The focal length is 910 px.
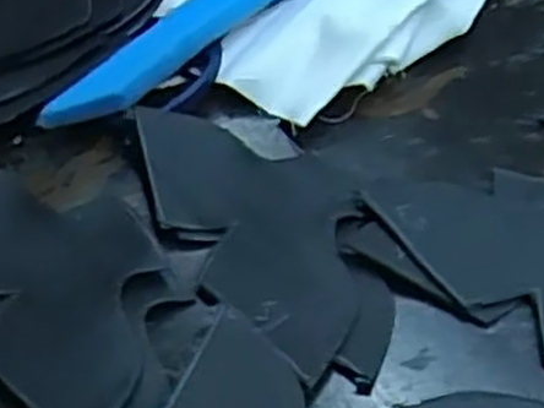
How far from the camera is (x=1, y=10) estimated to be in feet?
1.728

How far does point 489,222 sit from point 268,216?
103 mm

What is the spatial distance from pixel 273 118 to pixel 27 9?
161 mm

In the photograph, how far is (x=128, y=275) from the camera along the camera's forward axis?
403 mm

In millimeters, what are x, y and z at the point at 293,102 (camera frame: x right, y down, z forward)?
(11, -53, 480)

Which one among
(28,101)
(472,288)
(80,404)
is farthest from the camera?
(28,101)

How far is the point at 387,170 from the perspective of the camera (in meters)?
0.457

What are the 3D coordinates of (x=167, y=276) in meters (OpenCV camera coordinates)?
(-0.047, 0.033, 0.411)

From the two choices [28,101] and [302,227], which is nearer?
[302,227]

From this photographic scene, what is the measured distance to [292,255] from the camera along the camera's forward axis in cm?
41.1

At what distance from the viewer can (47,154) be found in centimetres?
48.1

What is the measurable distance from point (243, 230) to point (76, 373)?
10.3 centimetres

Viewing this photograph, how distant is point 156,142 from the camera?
1.543ft

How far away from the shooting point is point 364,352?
0.386m

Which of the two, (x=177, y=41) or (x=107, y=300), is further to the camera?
(x=177, y=41)

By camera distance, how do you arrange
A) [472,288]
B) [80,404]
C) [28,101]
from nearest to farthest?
[80,404]
[472,288]
[28,101]

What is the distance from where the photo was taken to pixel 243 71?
49.1 cm

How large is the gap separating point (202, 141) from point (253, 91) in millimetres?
44

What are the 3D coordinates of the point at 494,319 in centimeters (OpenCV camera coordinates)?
(9.7, 5.0, 39.8)

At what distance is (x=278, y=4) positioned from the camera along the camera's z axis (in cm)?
51.3

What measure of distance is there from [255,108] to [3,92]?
5.24 inches

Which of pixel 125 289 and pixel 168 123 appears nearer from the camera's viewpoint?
pixel 125 289

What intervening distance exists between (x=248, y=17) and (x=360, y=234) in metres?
0.156
